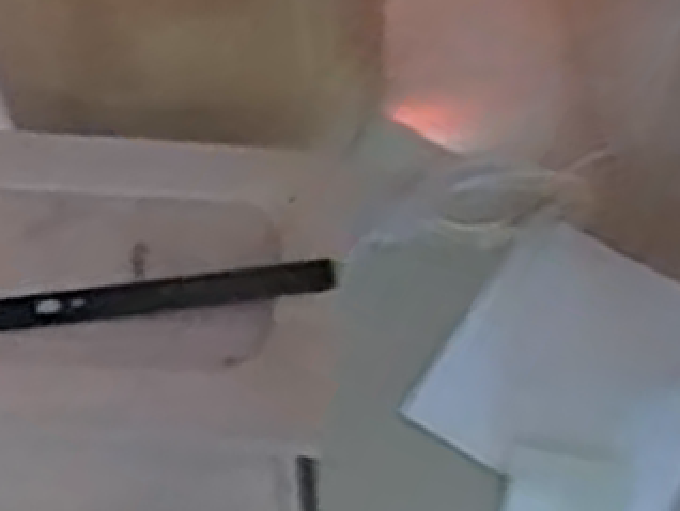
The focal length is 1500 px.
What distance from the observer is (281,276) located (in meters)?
1.09

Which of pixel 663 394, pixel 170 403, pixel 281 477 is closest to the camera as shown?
pixel 170 403

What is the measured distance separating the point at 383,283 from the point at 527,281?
13.0cm

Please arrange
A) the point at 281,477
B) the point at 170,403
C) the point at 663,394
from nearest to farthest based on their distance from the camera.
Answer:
the point at 170,403, the point at 281,477, the point at 663,394

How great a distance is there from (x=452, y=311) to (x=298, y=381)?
31.1 cm

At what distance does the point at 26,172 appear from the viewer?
1141 millimetres

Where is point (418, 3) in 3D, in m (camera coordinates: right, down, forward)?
(0.096, -0.314, 1.854)

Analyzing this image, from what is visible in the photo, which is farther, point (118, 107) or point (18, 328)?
point (118, 107)

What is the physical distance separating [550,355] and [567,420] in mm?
62

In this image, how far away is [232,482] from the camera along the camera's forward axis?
116.9 centimetres

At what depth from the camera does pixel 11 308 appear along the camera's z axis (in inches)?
42.62

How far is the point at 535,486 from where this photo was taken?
1255mm

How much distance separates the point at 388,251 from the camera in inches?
53.61

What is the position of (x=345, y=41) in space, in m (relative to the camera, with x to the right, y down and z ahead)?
(0.004, -0.191, 1.340)

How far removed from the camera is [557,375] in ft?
4.30

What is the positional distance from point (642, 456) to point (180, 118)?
18.82 inches

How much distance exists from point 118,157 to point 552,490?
45.0 centimetres

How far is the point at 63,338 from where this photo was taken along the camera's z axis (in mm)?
1074

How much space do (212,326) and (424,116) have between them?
91.8 centimetres

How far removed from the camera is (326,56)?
129.7 centimetres

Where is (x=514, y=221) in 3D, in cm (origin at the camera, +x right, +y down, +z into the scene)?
(16.2, -3.1, 138.8)

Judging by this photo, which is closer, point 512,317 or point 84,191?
point 84,191

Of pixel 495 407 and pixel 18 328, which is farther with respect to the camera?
pixel 495 407
